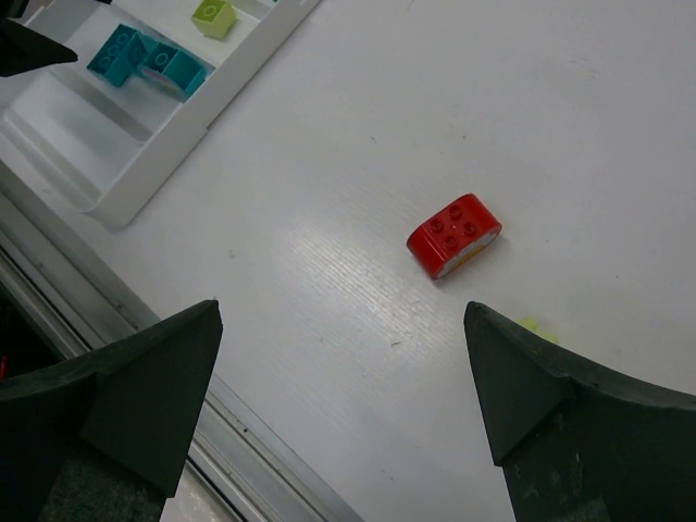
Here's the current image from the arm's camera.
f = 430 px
Is the red lego near (462, 228) less than 10 inches from where the fingers end? True or false?
True
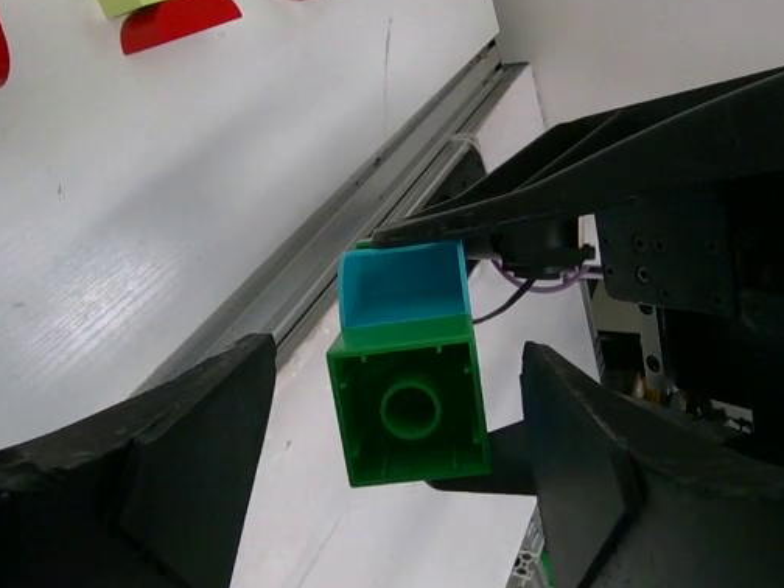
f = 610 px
Is the red lego near (192, 13) less than 5 inches from where the fingers end? True or false?
False
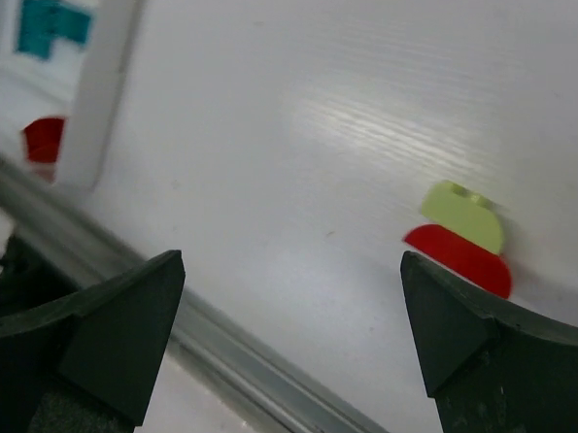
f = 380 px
Is the metal rail near (288, 398) less than 15 inches from where the fingers end? True or false?
True
